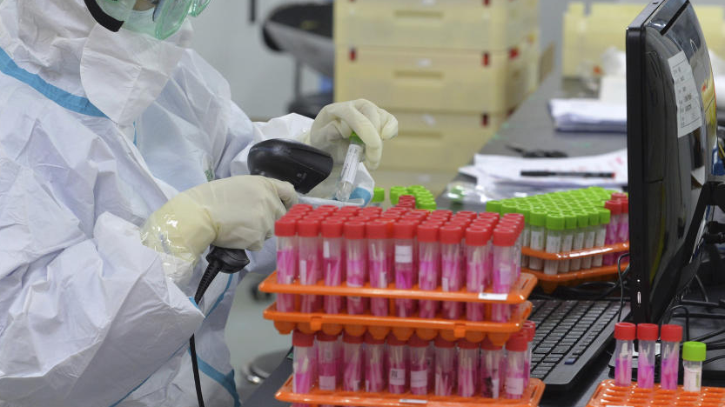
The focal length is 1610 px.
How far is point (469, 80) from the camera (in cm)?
345.9
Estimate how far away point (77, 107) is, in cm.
181.5
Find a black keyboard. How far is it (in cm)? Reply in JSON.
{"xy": [569, 337], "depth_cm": 173.8}
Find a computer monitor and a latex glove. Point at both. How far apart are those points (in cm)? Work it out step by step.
Computer monitor: pixel (668, 149), depth ≈ 160.5 cm
Latex glove: pixel (218, 216), depth ≈ 171.5 cm
Difference in the image plane ≈ 46.0 cm
Depth difference = 171.5 − 160.5 = 11.0 cm
Straight-line distance = √(difference in the image plane² + depth difference²) = √(46.0² + 11.0²) = 47.3 cm
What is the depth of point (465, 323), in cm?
145.4
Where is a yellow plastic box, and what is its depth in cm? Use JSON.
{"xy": [429, 80], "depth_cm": 349.5}
